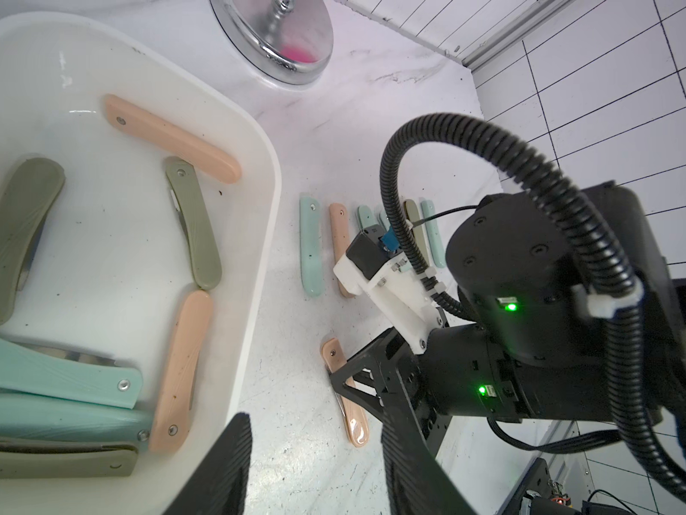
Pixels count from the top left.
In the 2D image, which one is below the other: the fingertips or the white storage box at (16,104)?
The fingertips.
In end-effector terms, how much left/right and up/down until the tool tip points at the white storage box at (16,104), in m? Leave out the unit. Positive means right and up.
[-0.162, 0.087]
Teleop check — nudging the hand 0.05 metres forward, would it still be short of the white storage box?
Yes.
